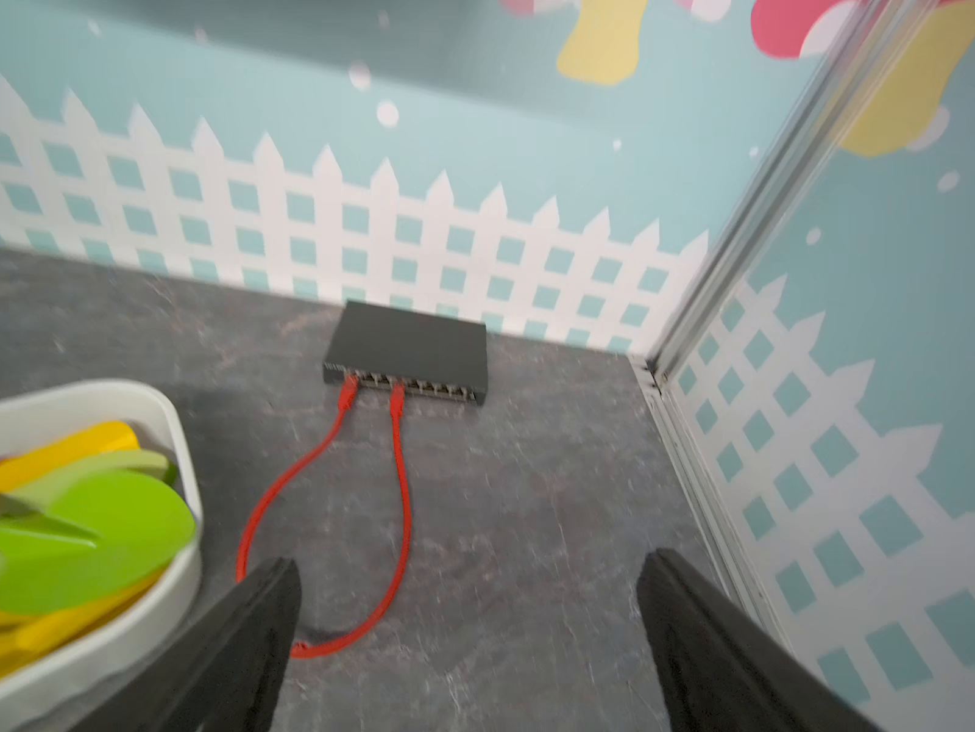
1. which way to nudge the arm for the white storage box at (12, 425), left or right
left
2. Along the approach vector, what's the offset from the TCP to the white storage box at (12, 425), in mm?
157
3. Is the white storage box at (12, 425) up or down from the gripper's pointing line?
down
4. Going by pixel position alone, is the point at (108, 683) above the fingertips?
no
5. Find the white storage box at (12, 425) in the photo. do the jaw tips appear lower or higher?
lower
